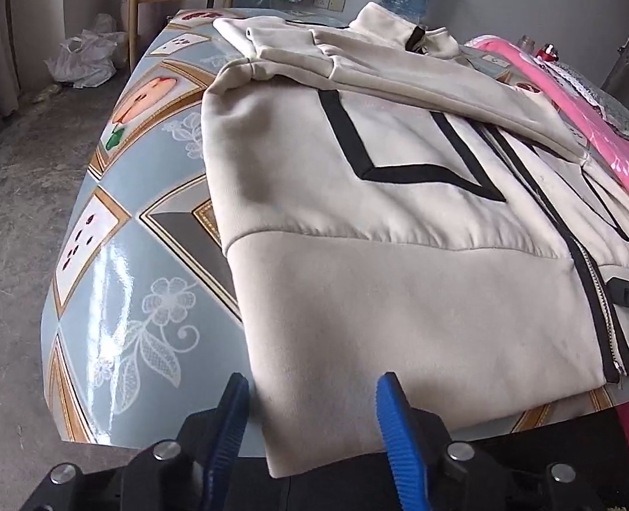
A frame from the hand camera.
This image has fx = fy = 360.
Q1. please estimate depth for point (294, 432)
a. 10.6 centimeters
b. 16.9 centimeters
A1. a

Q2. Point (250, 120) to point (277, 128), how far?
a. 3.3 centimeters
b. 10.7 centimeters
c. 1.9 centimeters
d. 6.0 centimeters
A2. c

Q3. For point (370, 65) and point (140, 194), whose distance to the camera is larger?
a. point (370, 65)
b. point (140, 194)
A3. a

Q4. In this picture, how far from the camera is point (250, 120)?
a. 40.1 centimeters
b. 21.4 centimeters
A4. b

